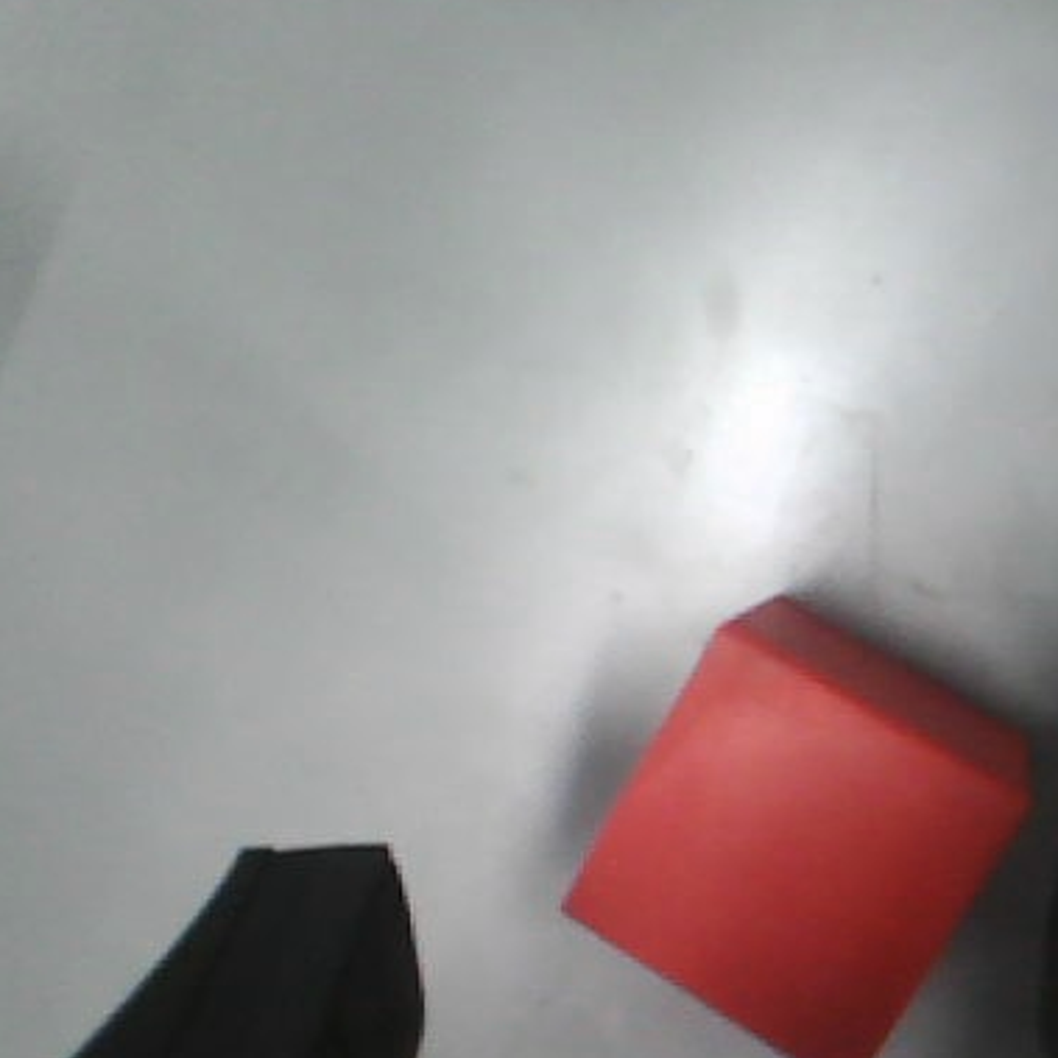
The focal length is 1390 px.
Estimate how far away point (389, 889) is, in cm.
11.0
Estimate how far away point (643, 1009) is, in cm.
18.6
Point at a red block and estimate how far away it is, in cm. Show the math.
Position in the image: (822, 808)
Edge pixels: (653, 740), (955, 926)
Size in pixels = √((955 - 653)² + (926 - 740)²) = 355 px
Real size ≈ 3.4 cm
Depth = focal length · real size / size in pixels = 1390 · 3.4 / 355 = 13.3 cm
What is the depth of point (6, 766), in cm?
20.4
